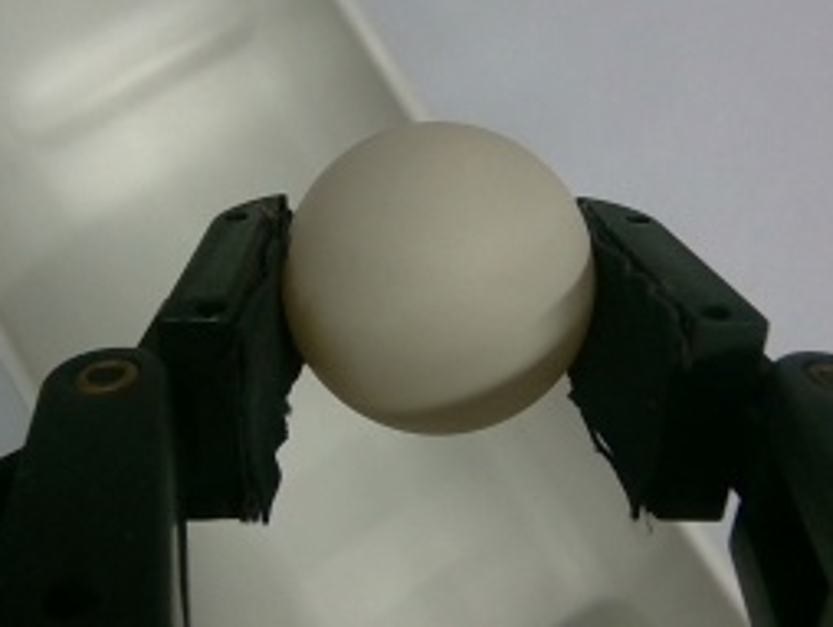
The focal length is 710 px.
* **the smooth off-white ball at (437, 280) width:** 39 millimeters
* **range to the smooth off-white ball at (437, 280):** 85 millimeters
